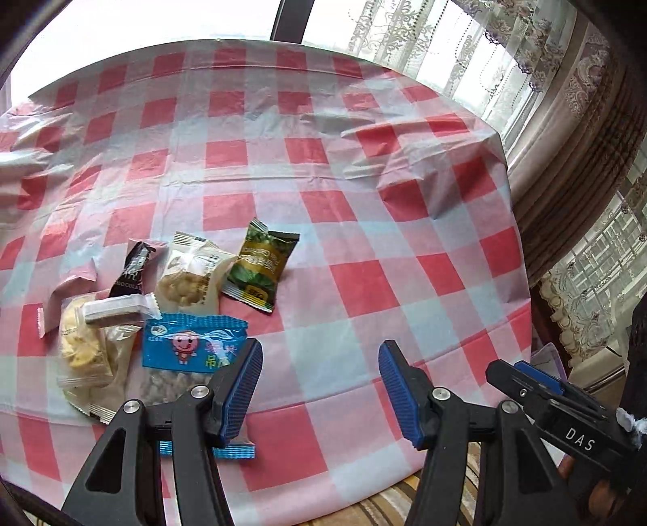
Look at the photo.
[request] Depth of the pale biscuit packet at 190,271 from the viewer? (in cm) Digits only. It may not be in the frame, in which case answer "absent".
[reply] 17.1
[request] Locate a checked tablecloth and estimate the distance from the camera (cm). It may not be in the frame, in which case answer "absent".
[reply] 363,251, 25.7 centimetres
